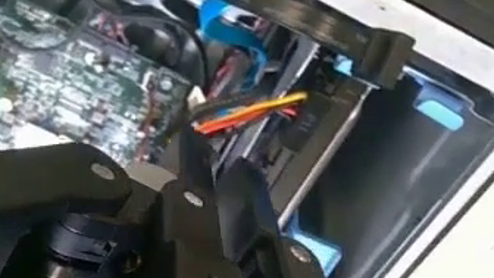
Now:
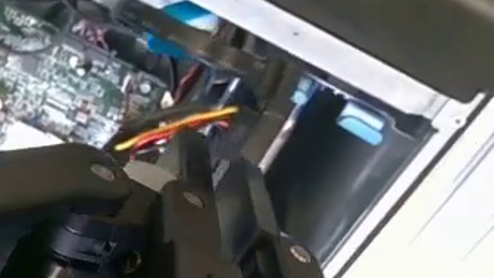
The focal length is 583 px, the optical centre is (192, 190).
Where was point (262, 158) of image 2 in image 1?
[326, 148]
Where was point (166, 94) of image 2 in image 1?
[195, 90]
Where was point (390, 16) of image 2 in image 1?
out of view
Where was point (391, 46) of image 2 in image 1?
[487, 20]
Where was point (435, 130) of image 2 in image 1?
out of view
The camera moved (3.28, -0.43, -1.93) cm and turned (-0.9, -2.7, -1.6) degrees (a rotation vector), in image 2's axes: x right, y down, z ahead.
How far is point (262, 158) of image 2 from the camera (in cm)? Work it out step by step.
Match in image 1: (326, 148)
Lens distortion: small
Corrected for the turn = (326, 148) rotated by (0.9, 2.7, 1.6) degrees = (357, 142)
Shift in x = 357 - 262 = 95 px
Pixels from centre = 357 - 192 = 165 px
Depth = (focal length * move right - pixels from centre * move ahead) / shift = (583 * 3.28 - 165 * (-1.93)) / 95 = (1912.24 - (-318.45)) / 95 = 2230.69 / 95 = 23.5 cm
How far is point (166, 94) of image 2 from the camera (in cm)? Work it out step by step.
Match in image 1: (195, 90)
Lens distortion: small
Corrected for the turn = (195, 90) rotated by (0.9, 2.7, 1.6) degrees = (225, 81)
Shift in x = 225 - 166 = 59 px
Pixels from centre = 225 - 192 = 33 px
Depth = (focal length * move right - pixels from centre * move ahead) / shift = (583 * 3.28 - 33 * (-1.93)) / 59 = (1912.24 - (-63.69)) / 59 = 1975.93 / 59 = 33.5 cm
